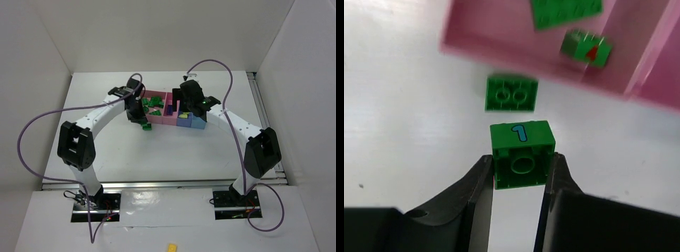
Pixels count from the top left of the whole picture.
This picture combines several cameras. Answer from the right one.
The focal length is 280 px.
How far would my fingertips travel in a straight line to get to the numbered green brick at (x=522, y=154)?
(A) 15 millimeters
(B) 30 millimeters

A

